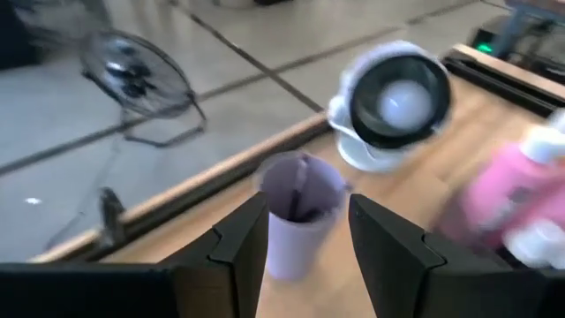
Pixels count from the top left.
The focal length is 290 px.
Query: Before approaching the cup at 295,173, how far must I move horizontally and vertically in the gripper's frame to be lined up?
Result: 0.001 metres left; 0.044 metres down
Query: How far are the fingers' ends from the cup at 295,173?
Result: 0.153 metres
